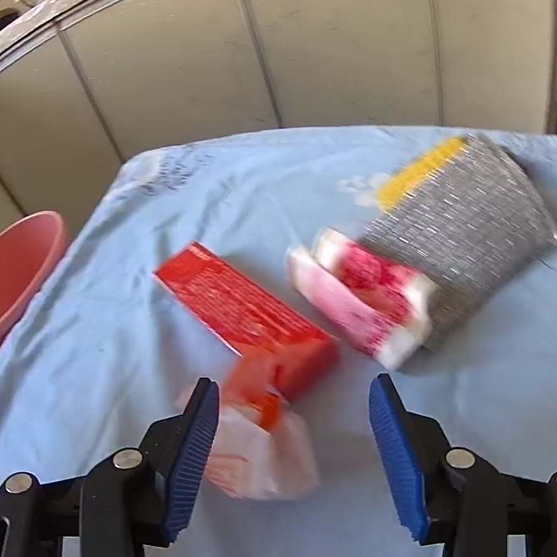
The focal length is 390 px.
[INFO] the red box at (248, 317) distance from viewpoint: 0.216 m
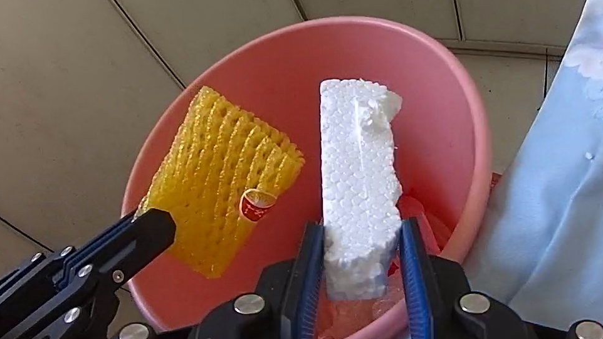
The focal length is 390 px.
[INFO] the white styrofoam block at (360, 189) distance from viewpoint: 0.130 m
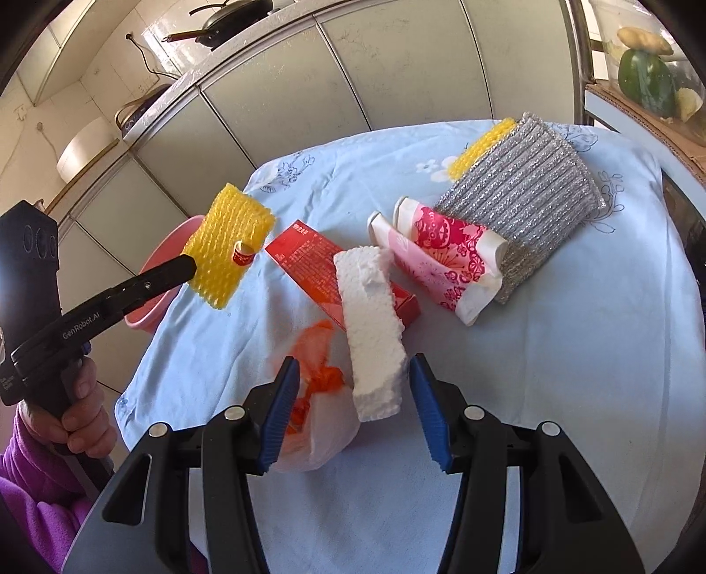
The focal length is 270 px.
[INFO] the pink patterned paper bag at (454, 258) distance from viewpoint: 0.144 m
